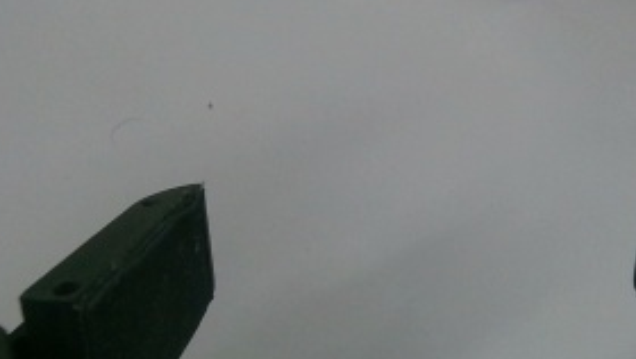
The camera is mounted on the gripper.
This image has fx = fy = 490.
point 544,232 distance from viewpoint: 180 mm
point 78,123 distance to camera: 218 mm
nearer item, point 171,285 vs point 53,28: point 171,285
